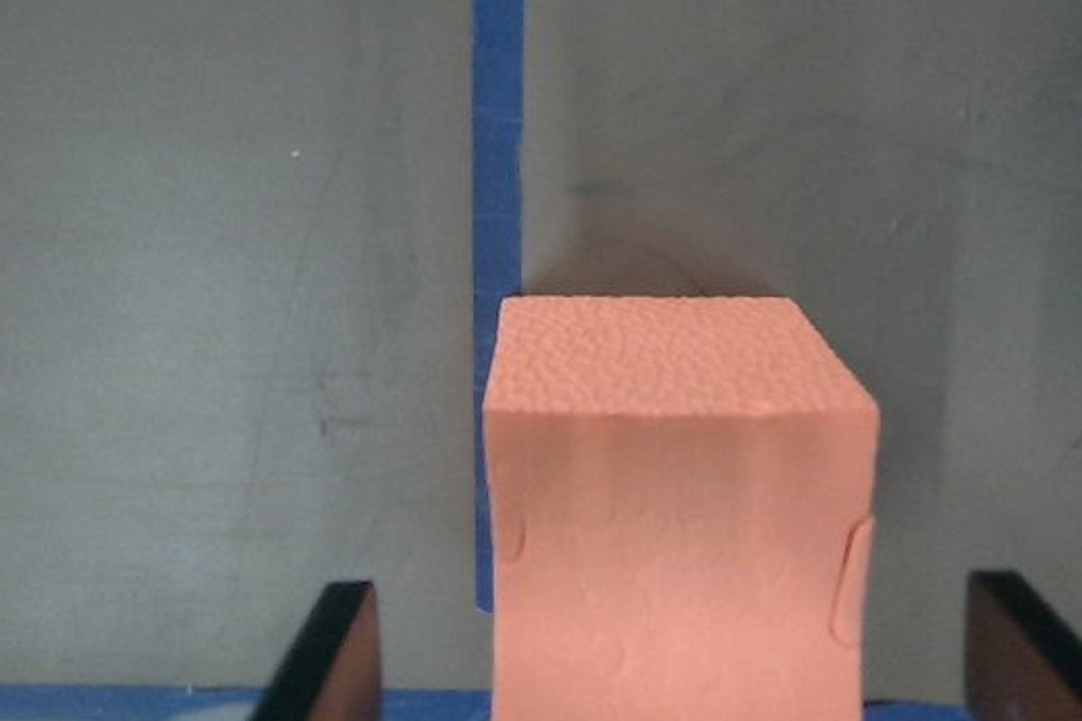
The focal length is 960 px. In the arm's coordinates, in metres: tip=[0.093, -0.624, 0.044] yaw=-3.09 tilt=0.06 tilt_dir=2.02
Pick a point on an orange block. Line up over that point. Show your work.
Orange block: at (684, 443)
Going straight down, the gripper lands at: (666, 598)
Error right in the image: about 0.002 m
Error up in the image: about 0.032 m
Image right, in the arm's axes = (cos(yaw), sin(yaw)) = (cos(-3.09), sin(-3.09)) = (-0.999, -0.052)
Image up, in the arm's axes = (-sin(yaw), cos(yaw)) = (0.052, -0.999)
Move = error right * image right + error up * image up = 0.002 * (-0.999, -0.052) + 0.032 * (0.052, -0.999) = (0.000, -0.032) m
Target = tip + move = (0.093, -0.624) + (0.000, -0.032) = (0.093, -0.656) m
Length of the move = sqrt(0.000^2 + (-0.032)^2) = 0.032 m
Already lined up (within 0.02 m)? 0.032 >= 0.02, so no
